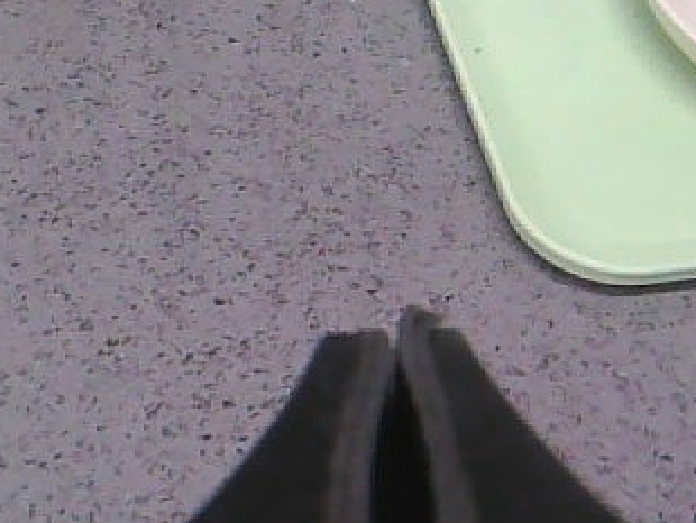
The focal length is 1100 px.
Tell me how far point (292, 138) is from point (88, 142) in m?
0.066

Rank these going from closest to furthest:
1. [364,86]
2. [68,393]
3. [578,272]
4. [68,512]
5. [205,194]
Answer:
[68,512]
[68,393]
[578,272]
[205,194]
[364,86]

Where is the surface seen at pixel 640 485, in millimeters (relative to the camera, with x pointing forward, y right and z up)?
(290, 76, -57)

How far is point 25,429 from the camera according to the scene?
0.294 meters

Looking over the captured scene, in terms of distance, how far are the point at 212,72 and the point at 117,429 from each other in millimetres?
140

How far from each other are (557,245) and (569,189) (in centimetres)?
3.8

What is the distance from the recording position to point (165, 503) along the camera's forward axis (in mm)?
282

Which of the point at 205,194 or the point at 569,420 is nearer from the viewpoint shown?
the point at 569,420

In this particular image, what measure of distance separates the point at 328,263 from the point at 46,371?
85 millimetres

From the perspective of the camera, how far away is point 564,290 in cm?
32.8

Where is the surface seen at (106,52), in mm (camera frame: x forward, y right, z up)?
(387, -85, 74)

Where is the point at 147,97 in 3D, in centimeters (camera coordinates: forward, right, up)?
(37.3, -6.8, 5.6)

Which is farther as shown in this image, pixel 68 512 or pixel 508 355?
pixel 508 355

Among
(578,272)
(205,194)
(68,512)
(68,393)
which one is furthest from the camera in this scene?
(205,194)

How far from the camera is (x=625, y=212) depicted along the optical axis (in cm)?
34.6

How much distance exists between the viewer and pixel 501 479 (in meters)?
0.087

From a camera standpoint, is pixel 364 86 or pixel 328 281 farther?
pixel 364 86

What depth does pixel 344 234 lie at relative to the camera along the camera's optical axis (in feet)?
1.110

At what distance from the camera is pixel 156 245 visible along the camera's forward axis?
33.3 cm

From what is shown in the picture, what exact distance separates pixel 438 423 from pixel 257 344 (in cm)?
21.8

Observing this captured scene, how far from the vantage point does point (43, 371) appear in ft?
1.000

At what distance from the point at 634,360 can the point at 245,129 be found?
0.477ft

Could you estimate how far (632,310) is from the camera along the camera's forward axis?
324mm
